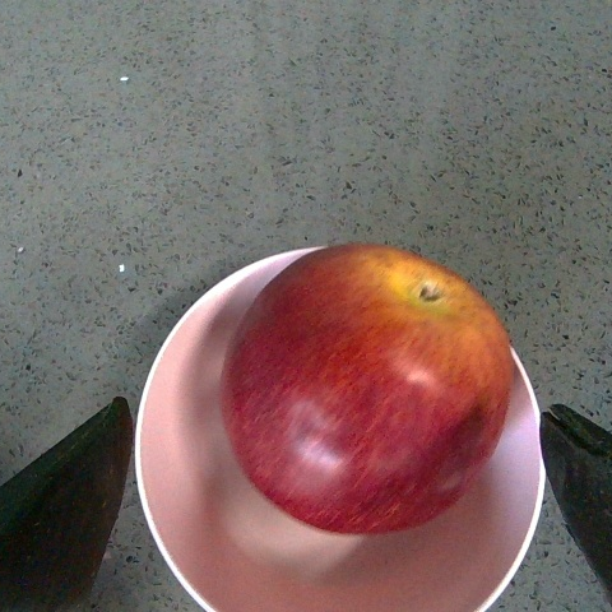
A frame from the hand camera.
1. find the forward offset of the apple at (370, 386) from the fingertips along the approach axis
Approx. 1.1 centimeters.
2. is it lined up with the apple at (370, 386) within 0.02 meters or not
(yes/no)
Yes.
